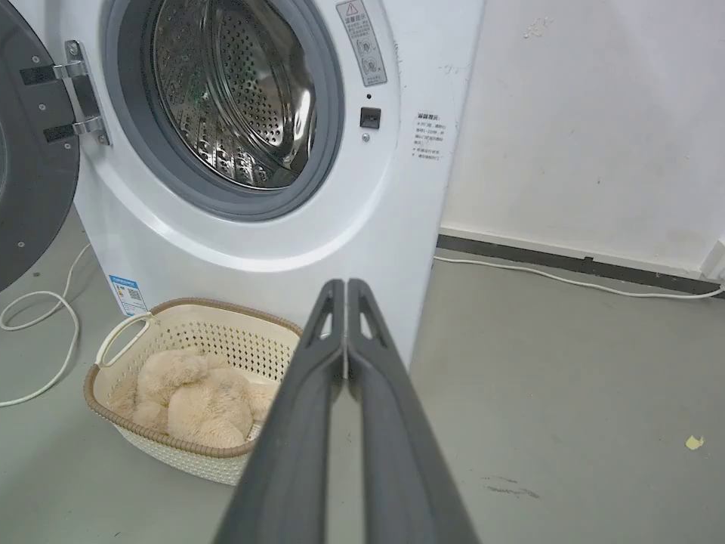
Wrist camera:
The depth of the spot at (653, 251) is 0.954 meters.
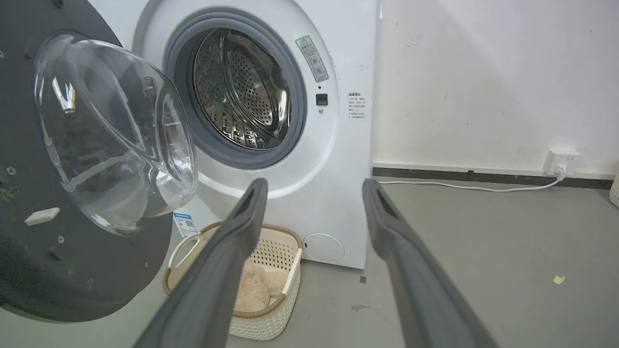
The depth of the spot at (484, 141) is 0.906 meters.
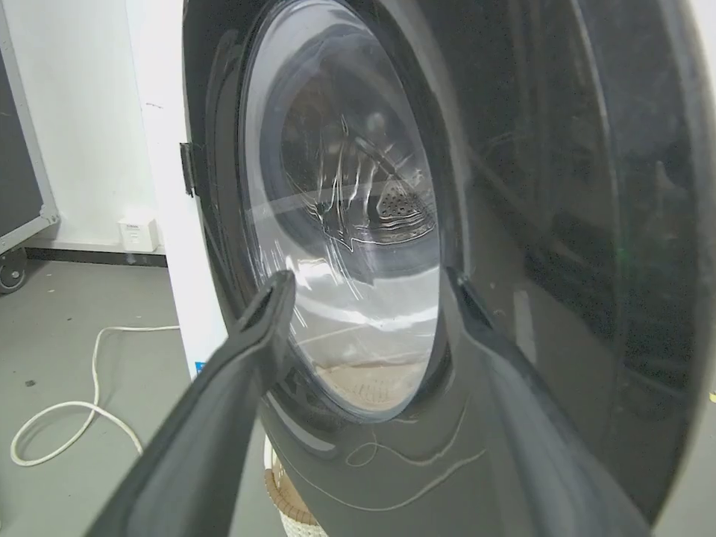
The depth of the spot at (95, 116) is 0.970 meters.
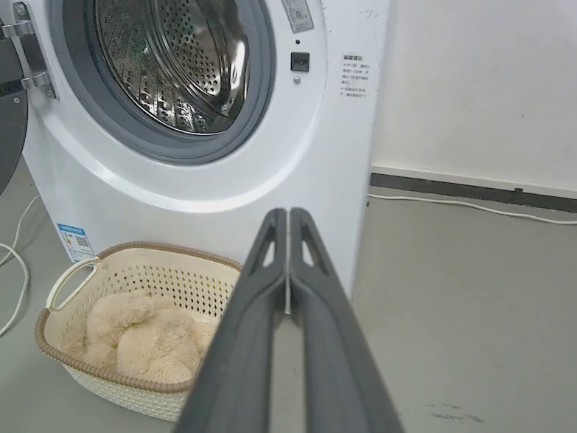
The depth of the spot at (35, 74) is 0.529 meters.
